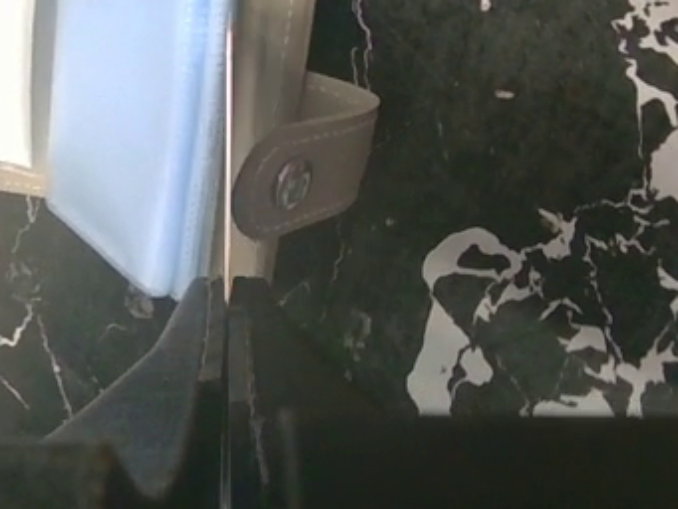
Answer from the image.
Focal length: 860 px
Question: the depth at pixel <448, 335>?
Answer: 19.3 cm

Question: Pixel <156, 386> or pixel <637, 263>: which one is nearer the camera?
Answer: Pixel <156, 386>

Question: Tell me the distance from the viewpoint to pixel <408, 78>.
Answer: 17.7 cm

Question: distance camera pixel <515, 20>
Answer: 16.2 cm

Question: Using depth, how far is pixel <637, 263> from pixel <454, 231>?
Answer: 3.6 cm

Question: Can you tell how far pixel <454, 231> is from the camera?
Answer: 18.4 cm

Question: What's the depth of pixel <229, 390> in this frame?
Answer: 9.4 cm

